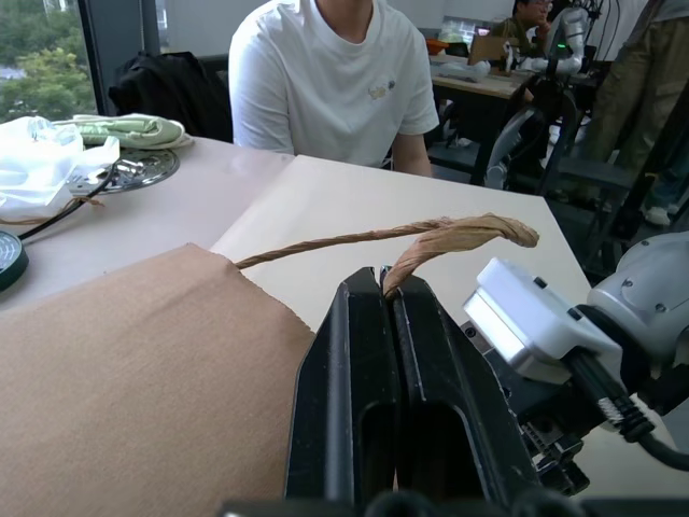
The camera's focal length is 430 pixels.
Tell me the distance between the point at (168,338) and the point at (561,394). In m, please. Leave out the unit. 0.142
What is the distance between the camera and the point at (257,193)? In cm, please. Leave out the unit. 56.8
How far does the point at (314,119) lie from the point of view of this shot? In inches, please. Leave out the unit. 32.8
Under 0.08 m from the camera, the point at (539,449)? No.
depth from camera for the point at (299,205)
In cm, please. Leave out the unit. 54.9
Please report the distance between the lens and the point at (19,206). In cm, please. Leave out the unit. 43.2
